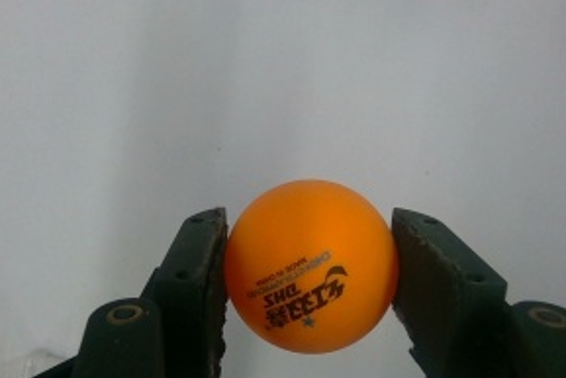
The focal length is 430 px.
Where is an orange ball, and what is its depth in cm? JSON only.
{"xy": [310, 265], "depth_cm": 7.3}
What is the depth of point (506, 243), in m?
0.242
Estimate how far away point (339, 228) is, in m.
0.077
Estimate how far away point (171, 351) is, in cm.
7.2
